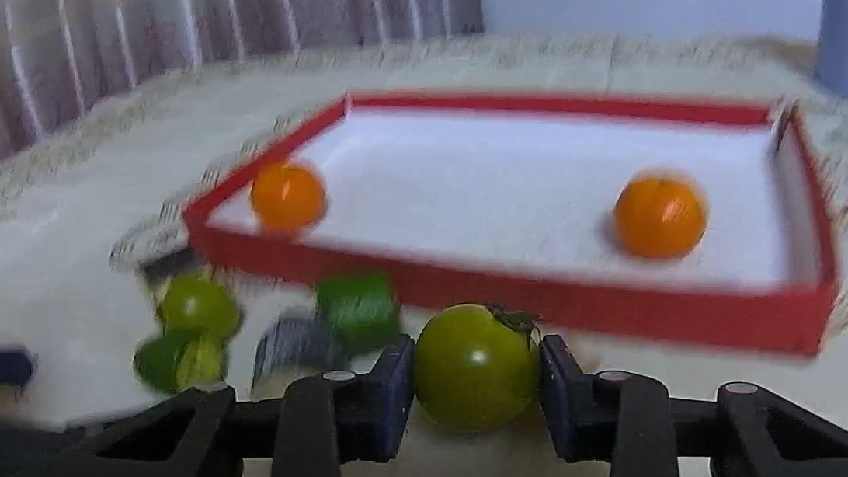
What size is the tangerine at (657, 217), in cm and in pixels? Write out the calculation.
Physical span ≈ 4.2 cm
Endpoints: (613, 217), (707, 217)
Span in the image = 707 − 613 = 94 px
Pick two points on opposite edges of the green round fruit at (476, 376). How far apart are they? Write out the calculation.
Physical span ≈ 3.1 cm
Endpoints: (476, 304), (476, 432)
Span in the image = 432 − 304 = 128 px
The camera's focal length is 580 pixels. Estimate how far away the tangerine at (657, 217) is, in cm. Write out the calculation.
Distance from the camera = focal length × physical span ÷ span in the image = 580 × 4.2 ÷ 94 = 25.9 cm
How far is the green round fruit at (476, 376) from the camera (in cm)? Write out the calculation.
Distance from the camera = focal length × physical span ÷ span in the image = 580 × 3.1 ÷ 128 = 14.0 cm
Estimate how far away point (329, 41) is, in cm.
108.3
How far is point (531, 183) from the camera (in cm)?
33.0
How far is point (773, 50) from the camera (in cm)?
55.3
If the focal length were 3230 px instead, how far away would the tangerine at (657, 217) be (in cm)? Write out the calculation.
Distance from the camera = focal length × physical span ÷ span in the image = 3230 × 4.2 ÷ 94 = 144.3 cm
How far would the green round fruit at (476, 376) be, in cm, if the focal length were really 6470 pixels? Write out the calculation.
Distance from the camera = focal length × physical span ÷ span in the image = 6470 × 3.1 ÷ 128 = 156.7 cm
